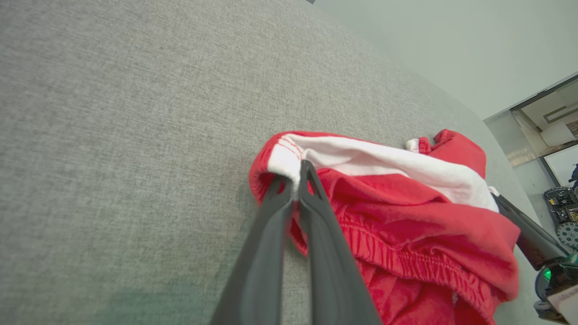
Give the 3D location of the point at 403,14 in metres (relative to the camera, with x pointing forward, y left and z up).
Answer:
(0.590, -0.314, 0.385)

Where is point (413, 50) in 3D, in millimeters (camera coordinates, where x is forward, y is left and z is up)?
(685, -392, 329)

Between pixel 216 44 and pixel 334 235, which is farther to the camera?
pixel 216 44

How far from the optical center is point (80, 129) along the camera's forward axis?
92mm

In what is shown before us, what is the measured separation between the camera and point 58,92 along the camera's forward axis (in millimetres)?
93

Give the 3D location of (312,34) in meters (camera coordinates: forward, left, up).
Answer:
(0.235, -0.025, 0.129)

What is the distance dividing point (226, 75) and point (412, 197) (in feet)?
0.456

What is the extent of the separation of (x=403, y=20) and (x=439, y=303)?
27.68 inches

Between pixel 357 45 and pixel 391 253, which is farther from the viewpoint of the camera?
pixel 357 45

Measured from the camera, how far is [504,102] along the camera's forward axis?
884 mm

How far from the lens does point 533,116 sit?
3279 mm

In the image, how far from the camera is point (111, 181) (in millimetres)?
90

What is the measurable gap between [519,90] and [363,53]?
38.65 inches

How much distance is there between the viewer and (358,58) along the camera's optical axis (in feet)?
0.876

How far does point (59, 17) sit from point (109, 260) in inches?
4.96

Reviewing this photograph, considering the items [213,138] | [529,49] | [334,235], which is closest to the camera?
[334,235]

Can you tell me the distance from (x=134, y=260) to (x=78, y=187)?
0.037 metres

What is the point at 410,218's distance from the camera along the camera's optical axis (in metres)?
0.124

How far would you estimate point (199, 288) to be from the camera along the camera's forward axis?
0.092m

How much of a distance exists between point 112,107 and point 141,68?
0.029 meters

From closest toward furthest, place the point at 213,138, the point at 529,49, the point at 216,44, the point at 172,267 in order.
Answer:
the point at 172,267 < the point at 213,138 < the point at 216,44 < the point at 529,49

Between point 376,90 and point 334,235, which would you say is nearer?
point 334,235

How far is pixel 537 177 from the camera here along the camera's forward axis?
239.8 centimetres
